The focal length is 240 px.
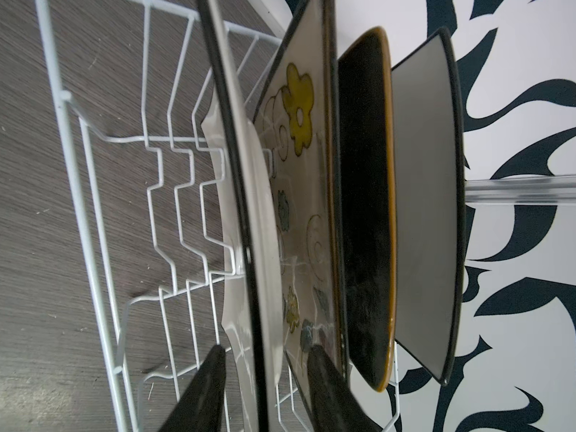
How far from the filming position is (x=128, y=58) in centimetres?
22.3

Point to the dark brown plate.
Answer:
(364, 205)

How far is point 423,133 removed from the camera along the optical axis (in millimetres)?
174

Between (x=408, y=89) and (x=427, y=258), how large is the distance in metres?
0.113

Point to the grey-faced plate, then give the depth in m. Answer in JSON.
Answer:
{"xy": [421, 187], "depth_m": 0.180}

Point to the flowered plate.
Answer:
(298, 209)

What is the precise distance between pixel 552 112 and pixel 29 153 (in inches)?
23.48

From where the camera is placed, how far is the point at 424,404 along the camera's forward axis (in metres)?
0.449

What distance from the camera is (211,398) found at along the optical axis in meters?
0.073

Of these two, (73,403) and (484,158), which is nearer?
(73,403)

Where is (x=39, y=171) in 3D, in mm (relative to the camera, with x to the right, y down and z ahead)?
(-206, -35, 184)

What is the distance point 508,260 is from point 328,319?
1.669ft

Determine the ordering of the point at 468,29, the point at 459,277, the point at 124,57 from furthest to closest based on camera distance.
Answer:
the point at 468,29
the point at 124,57
the point at 459,277

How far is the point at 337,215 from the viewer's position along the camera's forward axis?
0.099 metres

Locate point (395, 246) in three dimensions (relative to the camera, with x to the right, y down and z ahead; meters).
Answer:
(0.057, 0.016, 0.135)

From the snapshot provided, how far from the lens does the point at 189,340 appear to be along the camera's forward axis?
10.71 inches

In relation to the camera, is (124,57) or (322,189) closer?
(322,189)

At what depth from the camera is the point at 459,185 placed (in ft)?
0.513

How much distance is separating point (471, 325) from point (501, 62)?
1.271ft

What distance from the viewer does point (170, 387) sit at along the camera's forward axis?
26.0 centimetres
